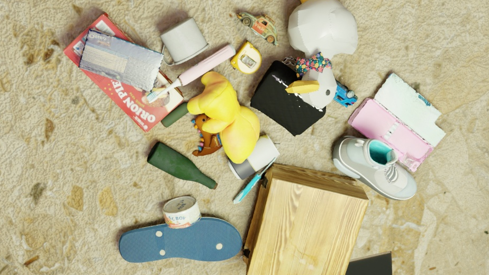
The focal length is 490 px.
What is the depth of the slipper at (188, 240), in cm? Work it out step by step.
Edge pixels: (118, 240), (241, 238)
Actual size across the view ≈ 30.0 cm
Size in the image = √((241 - 118)² + (240 - 238)²) = 123 px
Depth = focal length · actual size / size in the image = 490 · 30.0 / 123 = 119.5 cm
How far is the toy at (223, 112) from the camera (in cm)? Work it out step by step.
Edge pixels: (201, 79), (255, 146)
Actual size across the view ≈ 18.7 cm
Size in the image = √((255 - 201)² + (146 - 79)²) = 86 px
Depth = focal length · actual size / size in the image = 490 · 18.7 / 86 = 106.5 cm
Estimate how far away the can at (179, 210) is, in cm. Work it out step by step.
Edge pixels: (164, 218), (198, 206)
Actual size across the view ≈ 8.6 cm
Size in the image = √((198 - 164)² + (218 - 206)²) = 36 px
Depth = focal length · actual size / size in the image = 490 · 8.6 / 36 = 117.1 cm
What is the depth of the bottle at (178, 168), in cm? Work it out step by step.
Edge pixels: (150, 150), (216, 186)
Actual size across the view ≈ 17.3 cm
Size in the image = √((216 - 150)² + (186 - 150)²) = 75 px
Depth = focal length · actual size / size in the image = 490 · 17.3 / 75 = 113.0 cm
